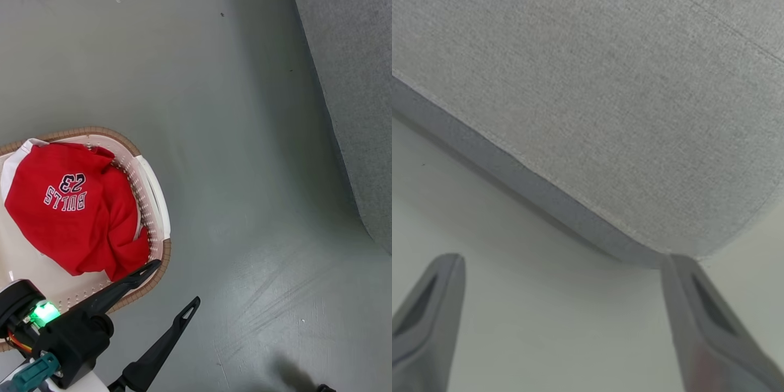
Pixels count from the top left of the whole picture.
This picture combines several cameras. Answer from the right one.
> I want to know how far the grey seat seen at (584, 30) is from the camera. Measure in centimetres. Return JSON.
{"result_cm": 40.6}
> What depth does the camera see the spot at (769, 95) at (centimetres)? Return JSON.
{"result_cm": 39.5}
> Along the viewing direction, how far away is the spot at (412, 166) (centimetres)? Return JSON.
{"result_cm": 60.1}
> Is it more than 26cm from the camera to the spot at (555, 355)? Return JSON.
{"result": true}
